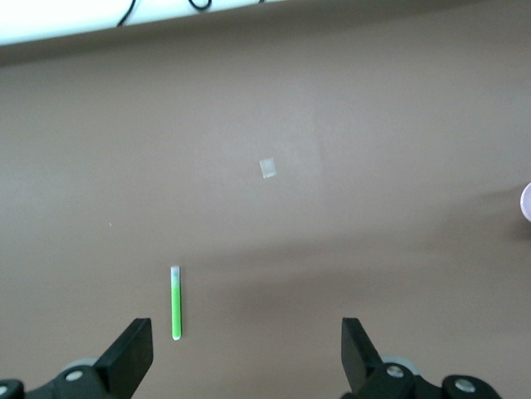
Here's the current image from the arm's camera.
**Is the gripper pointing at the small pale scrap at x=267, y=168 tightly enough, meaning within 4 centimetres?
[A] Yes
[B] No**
B

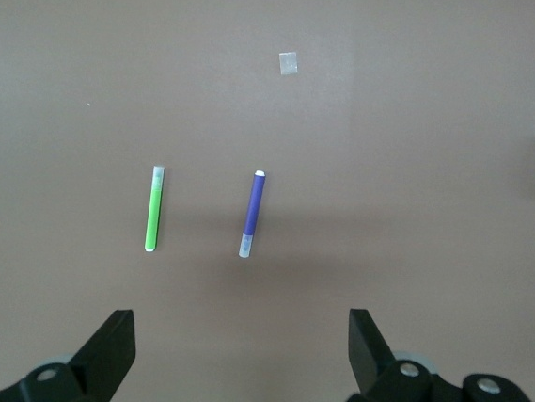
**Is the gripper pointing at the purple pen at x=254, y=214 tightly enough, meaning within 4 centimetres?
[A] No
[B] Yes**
B

